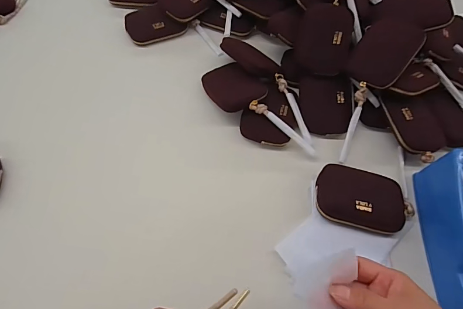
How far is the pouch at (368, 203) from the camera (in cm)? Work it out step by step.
Edge pixels: (315, 187), (409, 212)
True size ≈ 13.4 cm
Size in pixels = √((409 - 315)² + (212 - 187)²) = 97 px
Focal length ≈ 330 px
Distance = focal length × true size / size in pixels = 330 × 13.4 / 97 = 45.6 cm
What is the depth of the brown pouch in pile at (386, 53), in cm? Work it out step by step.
Edge pixels: (403, 18), (360, 81)
True size ≈ 12.1 cm
Size in pixels = √((403 - 360)² + (81 - 18)²) = 76 px
Distance = focal length × true size / size in pixels = 330 × 12.1 / 76 = 52.5 cm
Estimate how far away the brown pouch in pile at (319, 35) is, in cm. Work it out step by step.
Edge pixels: (323, 3), (323, 76)
True size ≈ 12.2 cm
Size in pixels = 76 - 3 = 73 px
Distance = focal length × true size / size in pixels = 330 × 12.2 / 73 = 55.2 cm
